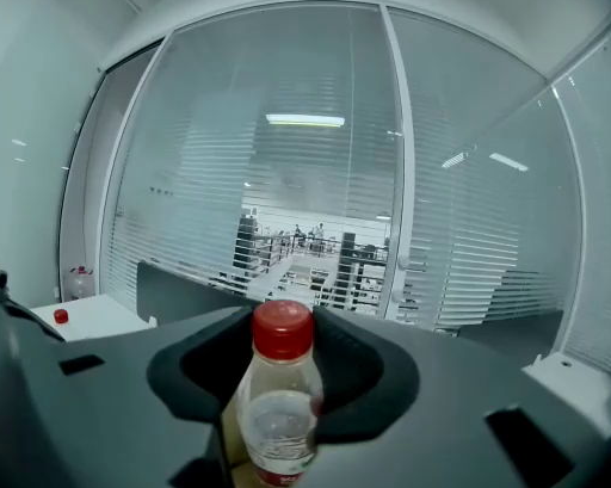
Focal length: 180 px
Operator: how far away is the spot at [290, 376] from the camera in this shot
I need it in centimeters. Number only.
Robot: 10.5
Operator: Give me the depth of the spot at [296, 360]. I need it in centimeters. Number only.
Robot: 10.5
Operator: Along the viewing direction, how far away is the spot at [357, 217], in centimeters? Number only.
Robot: 51.9
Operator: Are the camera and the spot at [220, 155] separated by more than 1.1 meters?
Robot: No.
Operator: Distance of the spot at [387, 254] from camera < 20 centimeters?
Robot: No.
